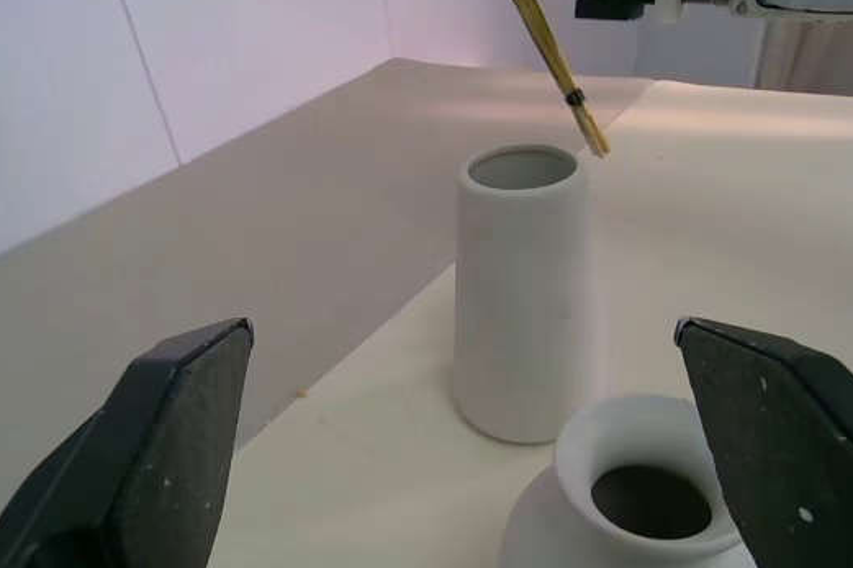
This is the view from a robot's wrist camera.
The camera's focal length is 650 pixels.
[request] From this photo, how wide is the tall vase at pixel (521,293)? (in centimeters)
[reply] 6.0 centimetres
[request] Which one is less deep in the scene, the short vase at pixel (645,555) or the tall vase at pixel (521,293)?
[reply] the short vase
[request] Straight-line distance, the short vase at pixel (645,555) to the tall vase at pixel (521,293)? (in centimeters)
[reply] 15.5 centimetres
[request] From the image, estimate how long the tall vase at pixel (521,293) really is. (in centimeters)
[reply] 14.5 centimetres
